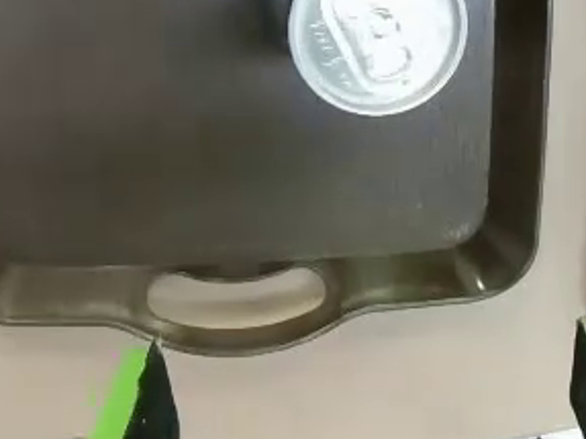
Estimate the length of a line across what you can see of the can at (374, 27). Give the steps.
Real size ≈ 5.3 cm
Edges: (286, 27), (466, 27)
Size in pixels = 466 - 286 = 180 px
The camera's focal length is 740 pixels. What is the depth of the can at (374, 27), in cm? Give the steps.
Distance from the camera = focal length * real size / size in pixels = 740 * 5.3 / 180 = 21.8 cm
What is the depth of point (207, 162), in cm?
33.6
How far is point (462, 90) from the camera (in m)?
0.347
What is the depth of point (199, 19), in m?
0.320
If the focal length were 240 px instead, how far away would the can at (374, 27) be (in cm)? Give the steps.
Distance from the camera = focal length * real size / size in pixels = 240 * 5.3 / 180 = 7.1 cm
